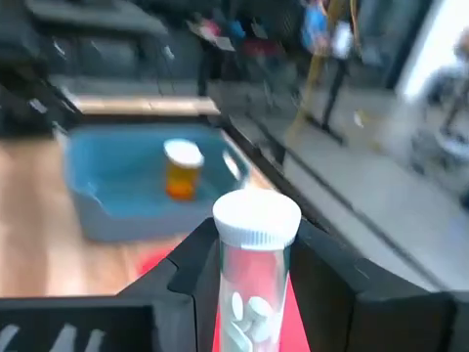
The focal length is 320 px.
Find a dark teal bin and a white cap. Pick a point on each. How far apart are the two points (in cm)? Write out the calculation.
Dark teal bin: at (115, 161), depth: about 43.5 cm
White cap: at (256, 214), depth: about 9.7 cm
Gap across the image: about 16.6 cm
Depth gap = 43.5 - 9.7 = 33.8 cm
Straight-line distance = sqrt(gap across the image^2 + depth gap^2) = sqrt(16.6^2 + 33.8^2) = 37.7 cm
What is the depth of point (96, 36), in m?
0.845
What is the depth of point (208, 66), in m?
2.683
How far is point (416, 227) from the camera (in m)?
2.048
